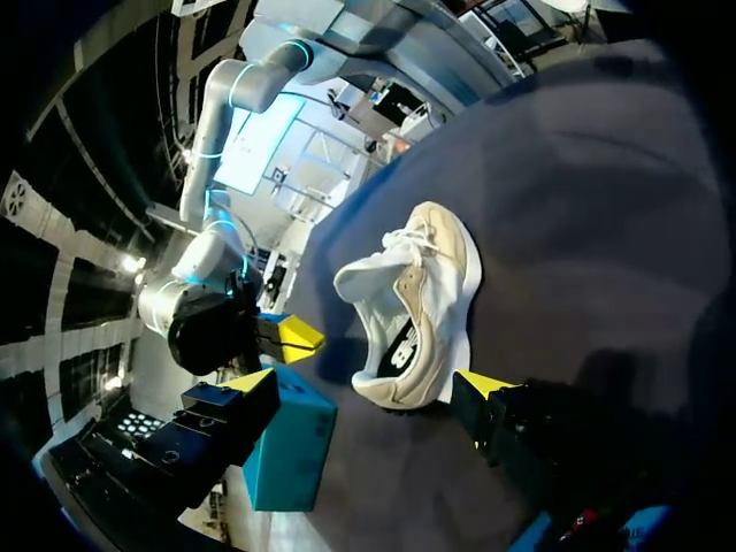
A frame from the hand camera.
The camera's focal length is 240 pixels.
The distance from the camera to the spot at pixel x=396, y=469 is 266 mm.
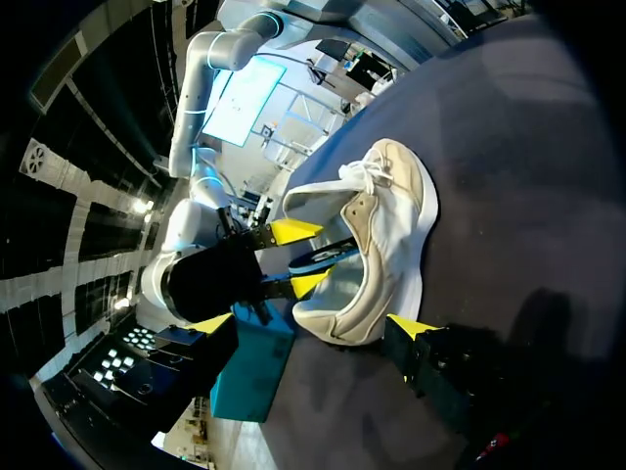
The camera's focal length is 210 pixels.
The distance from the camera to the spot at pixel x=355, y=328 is 173 mm.
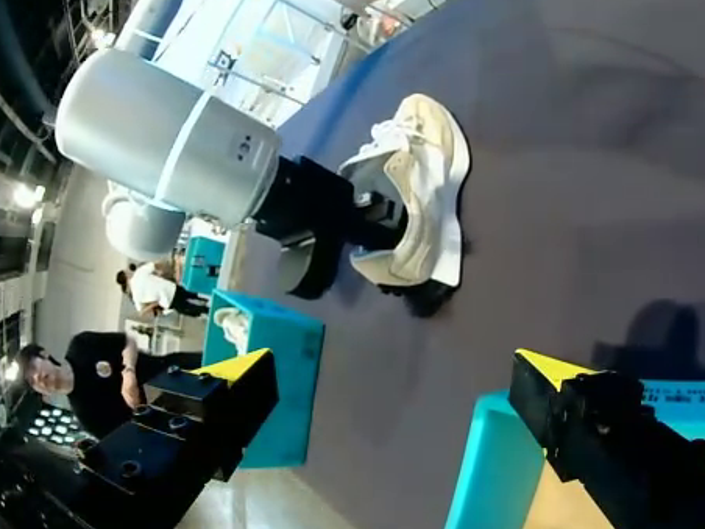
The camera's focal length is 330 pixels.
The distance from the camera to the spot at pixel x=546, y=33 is 304 mm.
